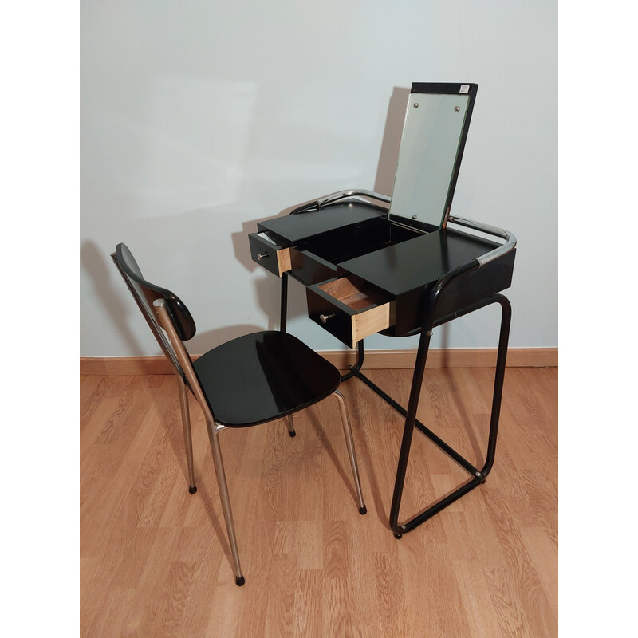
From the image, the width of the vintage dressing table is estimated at 66 centimetres.
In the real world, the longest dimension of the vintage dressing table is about 115 centimetres.
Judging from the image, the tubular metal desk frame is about 82 centimetres long.
